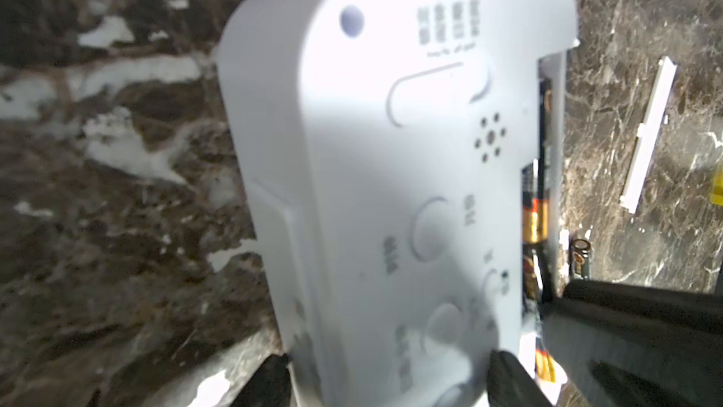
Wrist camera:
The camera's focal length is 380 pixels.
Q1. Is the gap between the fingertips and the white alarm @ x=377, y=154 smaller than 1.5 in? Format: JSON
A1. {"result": false}

